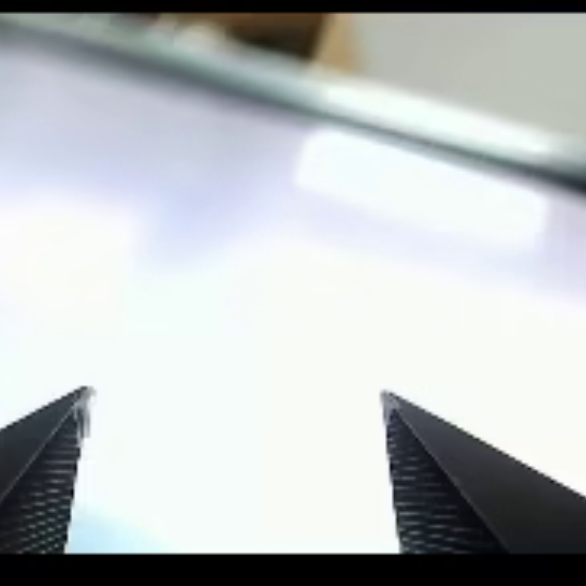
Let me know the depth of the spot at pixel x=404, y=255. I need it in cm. Around 63.2 cm.
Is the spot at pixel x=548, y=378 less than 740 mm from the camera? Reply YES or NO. YES
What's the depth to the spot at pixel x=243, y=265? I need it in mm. Its depth is about 593 mm.
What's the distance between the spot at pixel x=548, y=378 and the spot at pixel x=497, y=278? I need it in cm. Approximately 10.0 cm.
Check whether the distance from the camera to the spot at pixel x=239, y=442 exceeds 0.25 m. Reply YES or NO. YES
